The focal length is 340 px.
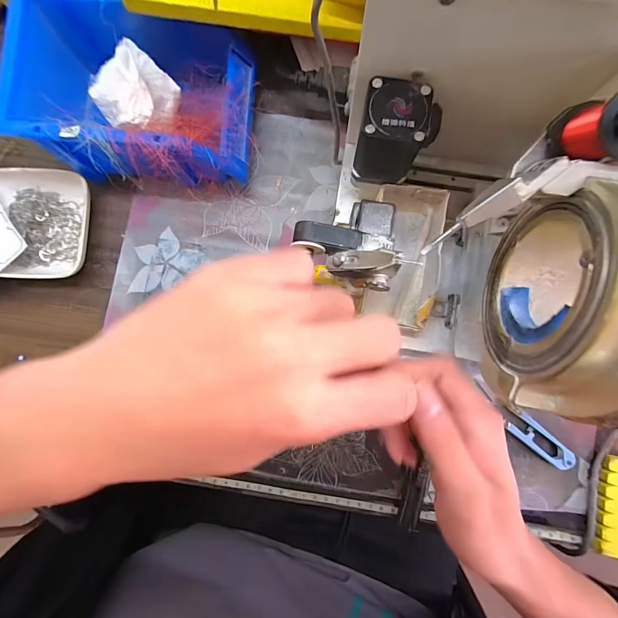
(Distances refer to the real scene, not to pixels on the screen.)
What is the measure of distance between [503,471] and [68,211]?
0.41m

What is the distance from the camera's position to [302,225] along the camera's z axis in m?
0.19

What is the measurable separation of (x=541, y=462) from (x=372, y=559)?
226 mm

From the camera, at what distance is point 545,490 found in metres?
0.29

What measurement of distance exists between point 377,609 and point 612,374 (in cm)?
38.4

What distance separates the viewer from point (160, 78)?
0.924 ft

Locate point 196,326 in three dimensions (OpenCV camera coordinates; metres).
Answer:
(-0.039, 0.006, 0.119)

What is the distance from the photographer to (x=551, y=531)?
0.30m

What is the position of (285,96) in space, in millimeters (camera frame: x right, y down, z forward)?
(-23, -210, 336)

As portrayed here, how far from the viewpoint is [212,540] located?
14.30 inches

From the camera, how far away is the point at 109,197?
335 mm

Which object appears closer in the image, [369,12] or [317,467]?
[369,12]

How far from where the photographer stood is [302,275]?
13.8 cm

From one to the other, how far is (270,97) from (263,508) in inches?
18.01

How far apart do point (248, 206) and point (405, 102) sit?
0.17 meters

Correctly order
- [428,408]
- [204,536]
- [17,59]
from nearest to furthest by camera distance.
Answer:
[428,408] → [17,59] → [204,536]

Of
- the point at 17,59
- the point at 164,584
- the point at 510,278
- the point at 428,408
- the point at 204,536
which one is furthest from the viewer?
the point at 204,536

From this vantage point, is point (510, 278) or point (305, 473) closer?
point (510, 278)

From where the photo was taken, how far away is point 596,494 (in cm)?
28.7

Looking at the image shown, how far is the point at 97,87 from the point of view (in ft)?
0.91

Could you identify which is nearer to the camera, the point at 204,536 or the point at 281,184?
the point at 281,184

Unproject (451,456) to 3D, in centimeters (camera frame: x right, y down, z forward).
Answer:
(7.1, 7.3, 16.5)

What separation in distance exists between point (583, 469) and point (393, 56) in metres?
0.37
